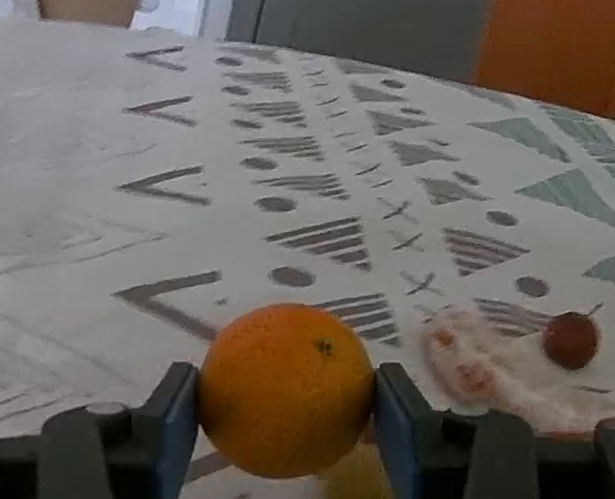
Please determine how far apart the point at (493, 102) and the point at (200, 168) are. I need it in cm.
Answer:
About 29.1 cm, straight-line.
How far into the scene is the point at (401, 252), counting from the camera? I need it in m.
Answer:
0.338 m from the camera.
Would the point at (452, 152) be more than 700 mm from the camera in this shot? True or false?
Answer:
false
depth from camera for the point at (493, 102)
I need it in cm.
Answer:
Somewhere near 54.7 cm.
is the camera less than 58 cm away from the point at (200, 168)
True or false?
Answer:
true
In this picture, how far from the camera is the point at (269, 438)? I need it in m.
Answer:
It's about 0.133 m away.
